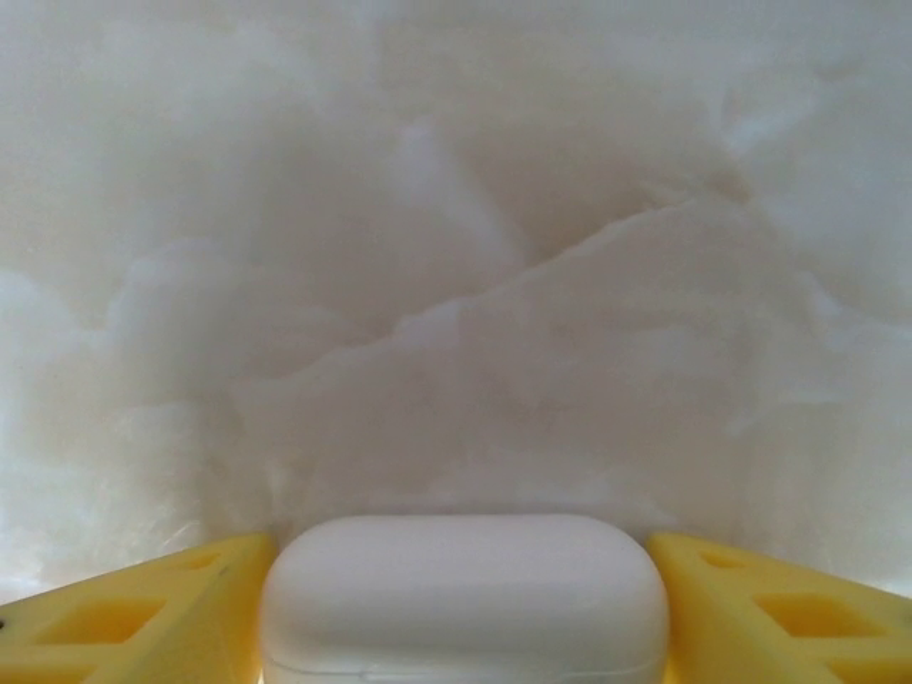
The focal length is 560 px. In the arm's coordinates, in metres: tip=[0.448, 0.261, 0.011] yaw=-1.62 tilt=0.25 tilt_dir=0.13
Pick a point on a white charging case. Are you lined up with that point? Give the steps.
White charging case: pixel (463, 597)
Going straight down, the gripper lands at: (460, 559)
Gap right in the picture ≈ 0.001 m
Gap up in the picture ≈ 0.007 m, after correcting for the viewing angle (in raw pixels, the point is below the landing spot)
Picture right, in the arm's axes = (cos(yaw), sin(yaw)) = (cos(-1.62), sin(-1.62)) = (-0.049, -0.999)
Picture up, in the arm's axes = (-sin(yaw), cos(yaw)) = (0.999, -0.049)
Move = gap right × picture right + gap up × picture up = 0.001 × (-0.049, -0.999) + 0.007 × (0.999, -0.049) = (0.007, -0.001) m
Target = tip + move = (0.448, 0.261) + (0.007, -0.001) = (0.455, 0.260) m
Length of the move = √(0.007² + (-0.001)²) = 0.007 m
Lined up (within 0.02 m)? 0.007 < 0.02, so yes
